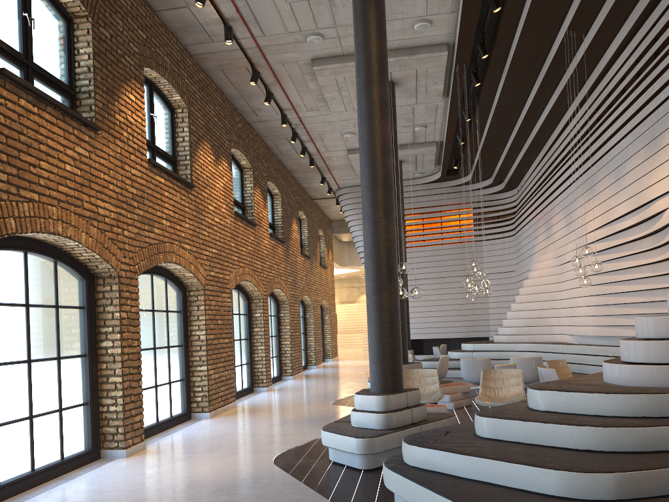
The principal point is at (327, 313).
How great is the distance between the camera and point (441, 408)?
24.4 feet

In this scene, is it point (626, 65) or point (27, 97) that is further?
point (626, 65)

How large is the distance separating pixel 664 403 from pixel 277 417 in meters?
6.50

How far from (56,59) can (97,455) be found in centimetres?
457

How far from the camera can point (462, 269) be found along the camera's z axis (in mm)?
18418

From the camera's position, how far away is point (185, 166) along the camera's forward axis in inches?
372

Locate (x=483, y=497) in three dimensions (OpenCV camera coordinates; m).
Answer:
(0.97, 1.14, 3.58)

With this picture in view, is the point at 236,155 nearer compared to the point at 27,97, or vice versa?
the point at 27,97

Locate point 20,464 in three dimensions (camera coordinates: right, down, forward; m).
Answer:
(-3.02, 1.48, 5.65)

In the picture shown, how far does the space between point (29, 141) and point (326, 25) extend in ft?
17.5

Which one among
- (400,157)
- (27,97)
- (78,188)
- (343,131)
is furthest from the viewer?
(400,157)

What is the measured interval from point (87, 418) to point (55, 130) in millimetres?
3251

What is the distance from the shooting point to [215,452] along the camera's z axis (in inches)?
275

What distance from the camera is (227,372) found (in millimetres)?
10735

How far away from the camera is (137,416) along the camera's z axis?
7277 mm

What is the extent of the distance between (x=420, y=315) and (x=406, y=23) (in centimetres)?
1118

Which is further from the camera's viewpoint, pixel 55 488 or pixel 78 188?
pixel 78 188

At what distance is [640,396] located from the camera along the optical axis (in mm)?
4009

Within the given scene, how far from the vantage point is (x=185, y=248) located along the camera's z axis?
9.08m

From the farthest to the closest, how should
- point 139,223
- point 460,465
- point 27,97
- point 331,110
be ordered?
point 331,110 > point 139,223 > point 27,97 > point 460,465

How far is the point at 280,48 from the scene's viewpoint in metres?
9.61

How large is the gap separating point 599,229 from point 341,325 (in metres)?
29.4

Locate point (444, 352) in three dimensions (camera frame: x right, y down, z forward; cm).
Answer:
(346, 116, 1707)
